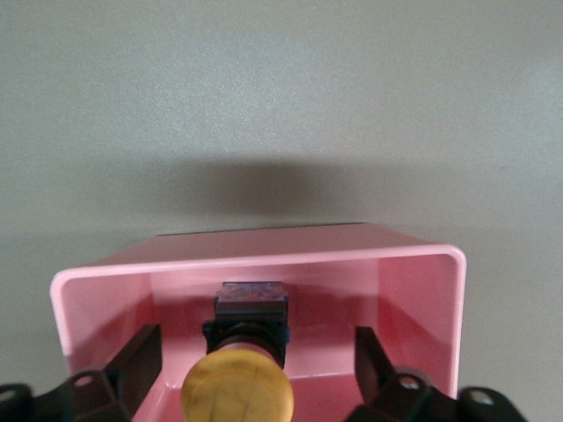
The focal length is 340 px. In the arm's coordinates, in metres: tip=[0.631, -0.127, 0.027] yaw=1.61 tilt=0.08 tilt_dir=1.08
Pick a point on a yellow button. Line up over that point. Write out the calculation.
Yellow button: at (238, 390)
Going straight down, the gripper lands at: (260, 308)
Error right in the picture ≈ -0.008 m
Error up in the picture ≈ 0.010 m (as if seen from straight overhead; perspective puts the point's pixel below the landing spot)
Picture right, in the arm's axes = (cos(yaw), sin(yaw)) = (cos(1.61), sin(1.61)) = (-0.039, 0.999)
Picture up, in the arm's axes = (-sin(yaw), cos(yaw)) = (-0.999, -0.039)
Move = error right × picture right + error up × picture up = -0.008 × (-0.039, 0.999) + 0.010 × (-0.999, -0.039) = (-0.010, -0.008) m
Goal = tip + move = (0.631, -0.127) + (-0.010, -0.008) = (0.621, -0.135) m
Length of the move = √((-0.010)² + (-0.008)²) = 0.013 m
Lined up already (within 0.02 m)? 0.013 < 0.02, so yes
